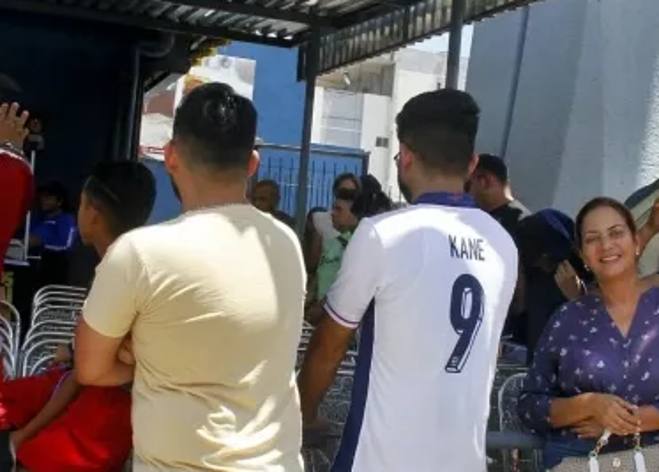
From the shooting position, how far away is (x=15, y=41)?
1171 cm

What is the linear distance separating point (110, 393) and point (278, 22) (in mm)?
7831

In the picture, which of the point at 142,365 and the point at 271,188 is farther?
the point at 271,188

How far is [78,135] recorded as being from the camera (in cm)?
1234

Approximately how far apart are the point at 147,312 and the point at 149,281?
3.2 inches

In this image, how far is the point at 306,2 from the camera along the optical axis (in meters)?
9.52

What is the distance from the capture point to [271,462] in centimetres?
272

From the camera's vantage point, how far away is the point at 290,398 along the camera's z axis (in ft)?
9.30

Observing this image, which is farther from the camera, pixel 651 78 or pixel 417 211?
pixel 651 78

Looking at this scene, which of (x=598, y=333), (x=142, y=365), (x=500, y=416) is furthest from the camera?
(x=500, y=416)

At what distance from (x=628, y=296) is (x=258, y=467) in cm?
144

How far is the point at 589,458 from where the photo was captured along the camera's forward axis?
3282 millimetres

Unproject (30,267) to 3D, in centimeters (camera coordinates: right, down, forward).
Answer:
(-286, 31, 1007)

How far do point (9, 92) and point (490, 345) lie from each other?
5.24ft

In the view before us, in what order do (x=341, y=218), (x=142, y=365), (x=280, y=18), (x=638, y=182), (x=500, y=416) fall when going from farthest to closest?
(x=638, y=182) → (x=280, y=18) → (x=341, y=218) → (x=500, y=416) → (x=142, y=365)

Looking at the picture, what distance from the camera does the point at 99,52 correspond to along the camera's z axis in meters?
12.3

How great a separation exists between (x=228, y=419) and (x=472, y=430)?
0.79m

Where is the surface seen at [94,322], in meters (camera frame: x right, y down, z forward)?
(-0.58, 0.22, 2.59)

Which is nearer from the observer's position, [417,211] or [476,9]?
[417,211]

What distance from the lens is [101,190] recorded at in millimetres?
3239

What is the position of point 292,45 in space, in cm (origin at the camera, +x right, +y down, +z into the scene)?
(-39, -201, 1113)

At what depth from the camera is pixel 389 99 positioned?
123ft

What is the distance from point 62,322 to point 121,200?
1.30 metres
